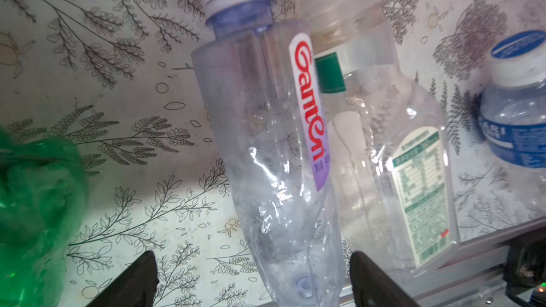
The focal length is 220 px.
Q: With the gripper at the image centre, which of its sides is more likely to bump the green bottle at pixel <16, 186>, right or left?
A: left
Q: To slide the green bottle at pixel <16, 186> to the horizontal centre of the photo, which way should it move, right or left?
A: right
